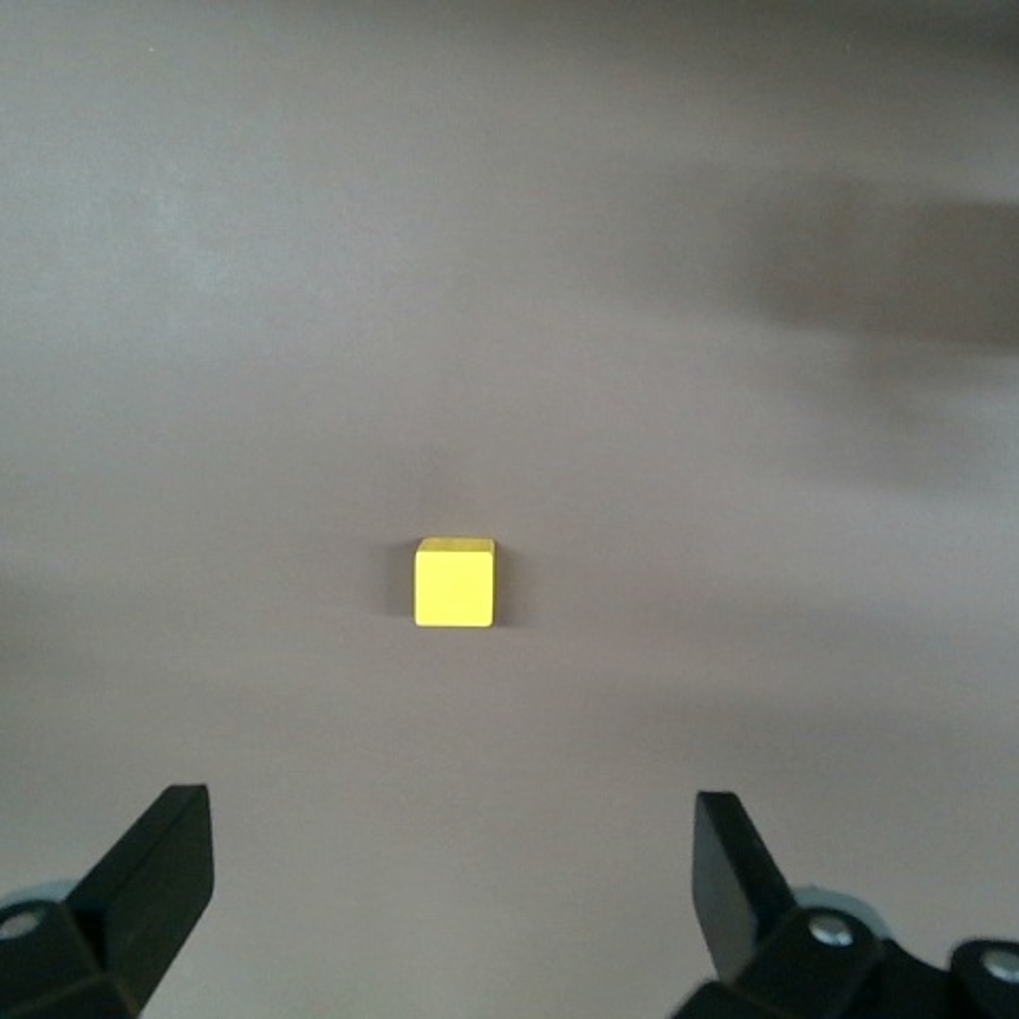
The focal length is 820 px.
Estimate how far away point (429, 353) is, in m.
0.551
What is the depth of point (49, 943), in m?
0.104
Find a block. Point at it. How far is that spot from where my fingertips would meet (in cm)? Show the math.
Where the fingertips would meet: pixel (460, 811), depth ≈ 16.4 cm
Block: pixel (453, 580), depth ≈ 52.4 cm
Forward = object depth - fingertip depth = 52.4 - 16.4 = 36.0 cm
Right of the fingertips ≈ -2.8 cm
Down from the fingertips ≈ -1.7 cm
Distance = sqrt(forward^2 + right^2 + down^2) = sqrt(36.0^2 + (-2.8)^2 + (-1.7)^2) = 36.1 cm
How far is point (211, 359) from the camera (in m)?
0.552
